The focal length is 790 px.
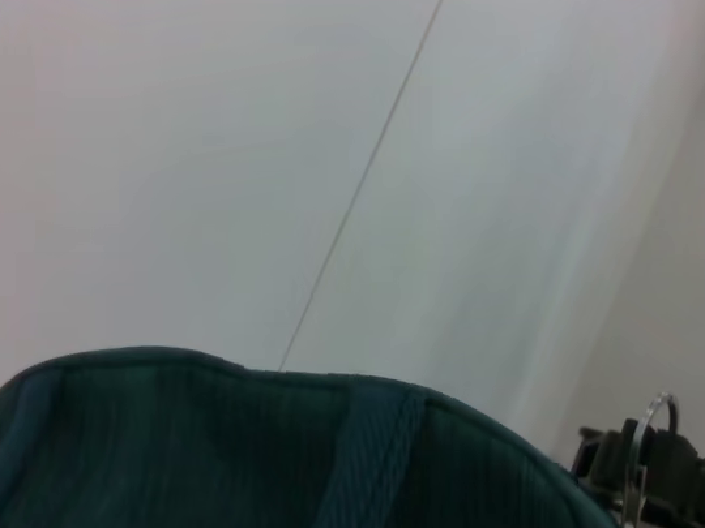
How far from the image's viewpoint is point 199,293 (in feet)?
1.844

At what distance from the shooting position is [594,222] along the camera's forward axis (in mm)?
1237

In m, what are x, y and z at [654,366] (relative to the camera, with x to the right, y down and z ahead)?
(0.540, 0.185, 1.422)

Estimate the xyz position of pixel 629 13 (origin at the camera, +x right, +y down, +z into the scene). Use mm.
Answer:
(372, -337, 1080)

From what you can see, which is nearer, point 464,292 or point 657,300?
point 464,292

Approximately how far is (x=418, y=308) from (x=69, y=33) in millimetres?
506

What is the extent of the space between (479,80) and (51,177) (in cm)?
48.0

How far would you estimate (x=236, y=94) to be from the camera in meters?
0.530

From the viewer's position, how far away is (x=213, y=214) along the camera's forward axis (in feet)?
1.795

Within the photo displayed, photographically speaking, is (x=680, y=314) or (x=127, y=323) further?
(x=680, y=314)

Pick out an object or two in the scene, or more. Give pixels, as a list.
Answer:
- ring [657, 416]

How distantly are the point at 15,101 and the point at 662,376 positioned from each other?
1.267 m

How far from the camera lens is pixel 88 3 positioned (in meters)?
0.423

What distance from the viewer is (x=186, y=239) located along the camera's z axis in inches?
21.01

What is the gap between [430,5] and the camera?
0.683 meters

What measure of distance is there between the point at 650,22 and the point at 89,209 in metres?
0.963

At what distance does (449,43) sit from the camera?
72.7 cm

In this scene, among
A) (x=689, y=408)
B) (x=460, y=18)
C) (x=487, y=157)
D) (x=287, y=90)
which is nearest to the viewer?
(x=287, y=90)
